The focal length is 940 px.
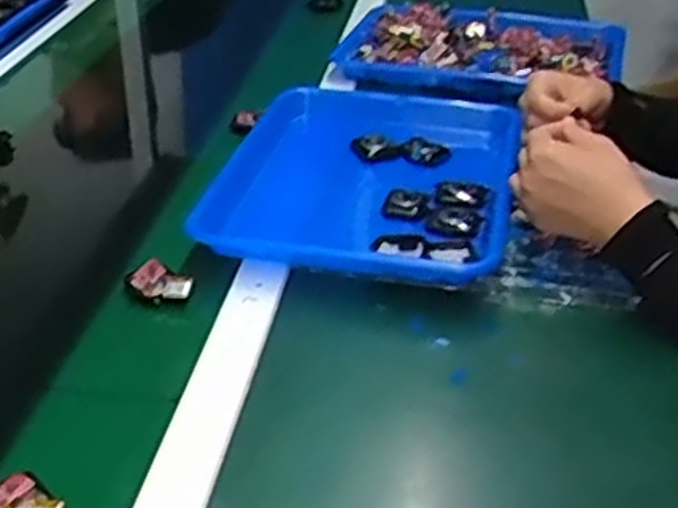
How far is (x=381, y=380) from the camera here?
24.98 inches

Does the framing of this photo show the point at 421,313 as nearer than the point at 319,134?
Yes

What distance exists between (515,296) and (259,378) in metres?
0.22

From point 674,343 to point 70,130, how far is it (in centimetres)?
157.5

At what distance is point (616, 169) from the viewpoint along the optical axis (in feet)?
2.34

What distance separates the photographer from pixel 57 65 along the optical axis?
77.44 inches

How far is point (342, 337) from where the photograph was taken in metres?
0.68

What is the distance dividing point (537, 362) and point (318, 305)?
0.548ft

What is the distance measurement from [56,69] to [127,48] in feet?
1.25

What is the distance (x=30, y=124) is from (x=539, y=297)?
1.54m

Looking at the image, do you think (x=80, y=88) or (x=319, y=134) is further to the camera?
(x=80, y=88)

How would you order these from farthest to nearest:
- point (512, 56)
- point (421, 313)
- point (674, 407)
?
point (512, 56), point (421, 313), point (674, 407)

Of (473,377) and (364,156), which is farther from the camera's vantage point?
(364,156)

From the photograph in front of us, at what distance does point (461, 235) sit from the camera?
2.542ft

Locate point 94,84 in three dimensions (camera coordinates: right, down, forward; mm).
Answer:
(-481, -333, 1846)

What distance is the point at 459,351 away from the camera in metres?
0.67

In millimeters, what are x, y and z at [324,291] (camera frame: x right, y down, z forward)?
(-11, 29, 743)

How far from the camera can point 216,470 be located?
563 millimetres

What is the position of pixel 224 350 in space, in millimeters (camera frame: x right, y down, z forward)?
(-81, 68, 664)

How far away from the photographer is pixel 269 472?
56.8 centimetres

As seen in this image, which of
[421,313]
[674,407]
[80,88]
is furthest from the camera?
[80,88]

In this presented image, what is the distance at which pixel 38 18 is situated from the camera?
1342mm

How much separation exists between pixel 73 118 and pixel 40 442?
1.47m
